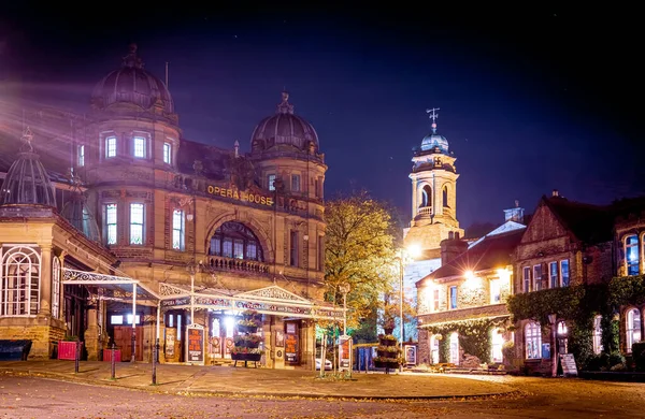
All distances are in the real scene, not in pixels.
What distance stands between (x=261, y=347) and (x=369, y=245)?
40.6 ft

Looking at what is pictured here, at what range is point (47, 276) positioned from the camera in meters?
34.7

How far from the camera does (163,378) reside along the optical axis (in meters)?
29.1

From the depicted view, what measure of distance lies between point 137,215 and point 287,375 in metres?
20.5

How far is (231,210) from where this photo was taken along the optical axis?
56.0 meters

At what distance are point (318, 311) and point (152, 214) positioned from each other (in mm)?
12029

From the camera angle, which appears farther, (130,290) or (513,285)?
(513,285)

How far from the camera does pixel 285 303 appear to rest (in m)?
52.3

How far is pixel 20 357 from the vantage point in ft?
107

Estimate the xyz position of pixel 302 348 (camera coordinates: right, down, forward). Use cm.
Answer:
(-125, 875, 5959)

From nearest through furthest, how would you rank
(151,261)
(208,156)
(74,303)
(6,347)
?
1. (6,347)
2. (74,303)
3. (151,261)
4. (208,156)

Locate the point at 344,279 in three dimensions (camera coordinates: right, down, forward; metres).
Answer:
(1.49, 4.76, 64.06)

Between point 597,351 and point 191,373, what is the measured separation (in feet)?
89.3

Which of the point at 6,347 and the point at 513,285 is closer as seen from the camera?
the point at 6,347

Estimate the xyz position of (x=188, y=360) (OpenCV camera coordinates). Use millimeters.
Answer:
(-7104, 8017, 50344)

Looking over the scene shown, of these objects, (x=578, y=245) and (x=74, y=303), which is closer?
(x=74, y=303)

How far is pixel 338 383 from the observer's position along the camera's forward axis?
1206 inches

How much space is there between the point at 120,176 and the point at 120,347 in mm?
9166

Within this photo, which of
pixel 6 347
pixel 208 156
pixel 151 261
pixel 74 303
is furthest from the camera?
pixel 208 156

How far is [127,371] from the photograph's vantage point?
1203 inches

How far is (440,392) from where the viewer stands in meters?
27.2

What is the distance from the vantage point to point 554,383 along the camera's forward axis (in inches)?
1533

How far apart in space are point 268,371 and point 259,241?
73.7ft
